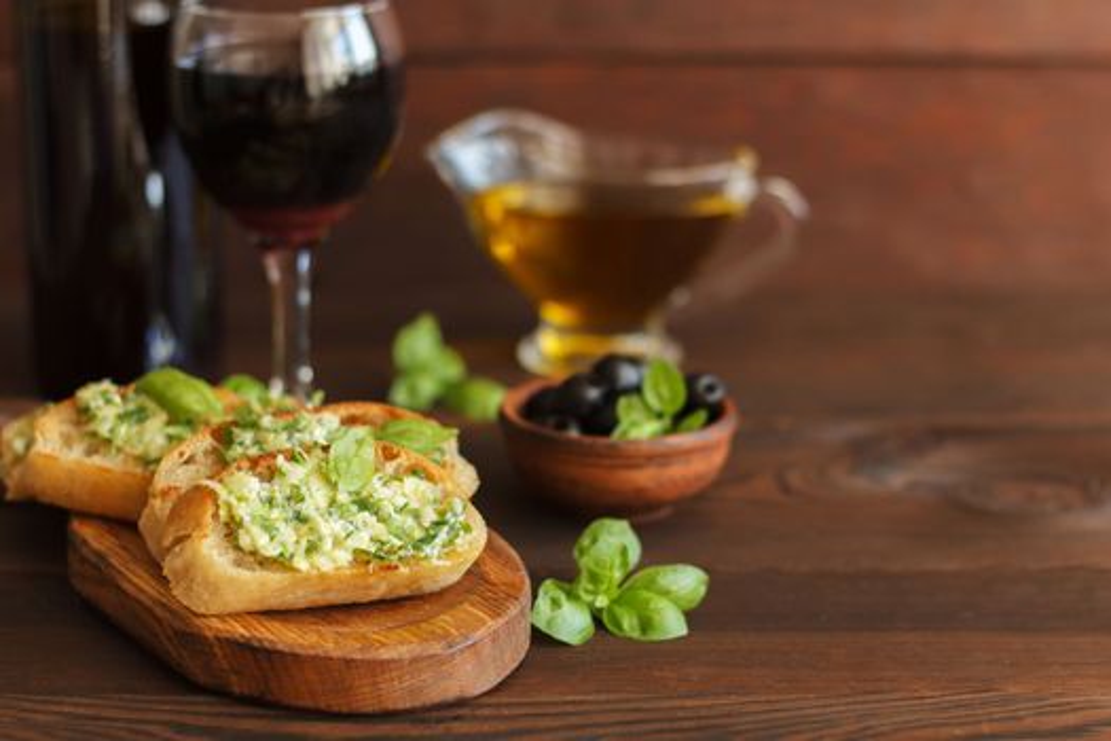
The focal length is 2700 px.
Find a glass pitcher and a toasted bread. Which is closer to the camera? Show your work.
Glass pitcher: pixel (606, 229), depth ≈ 117.2 cm
Toasted bread: pixel (274, 581), depth ≈ 84.2 cm
Depths: 84.2 < 117.2
Closer: toasted bread
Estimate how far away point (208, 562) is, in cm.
84.3
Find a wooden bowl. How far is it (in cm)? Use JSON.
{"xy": [612, 462], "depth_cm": 97.3}
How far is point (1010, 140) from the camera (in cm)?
138.4
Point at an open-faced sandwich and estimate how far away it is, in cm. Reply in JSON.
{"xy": [314, 509], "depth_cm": 86.2}
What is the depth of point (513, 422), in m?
0.99
